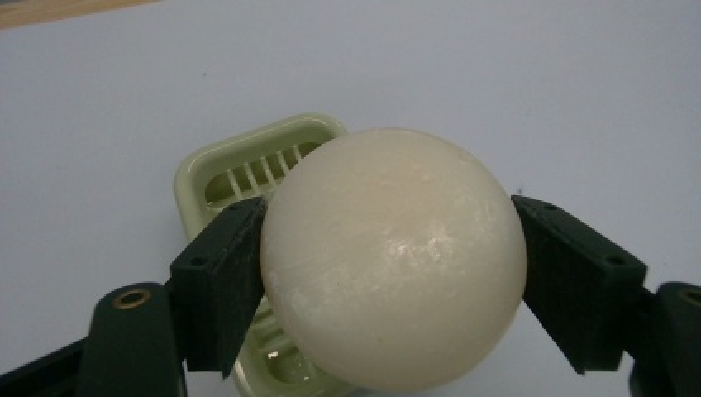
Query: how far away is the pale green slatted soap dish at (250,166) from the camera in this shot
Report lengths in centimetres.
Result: 18.1 centimetres
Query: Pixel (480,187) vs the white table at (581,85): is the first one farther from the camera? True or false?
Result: false
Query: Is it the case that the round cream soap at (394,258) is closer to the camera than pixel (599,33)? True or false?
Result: true
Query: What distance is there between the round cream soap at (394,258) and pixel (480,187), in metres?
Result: 0.027 metres
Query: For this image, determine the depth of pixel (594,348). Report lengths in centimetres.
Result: 6.9 centimetres
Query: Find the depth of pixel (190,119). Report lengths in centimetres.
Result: 21.9 centimetres
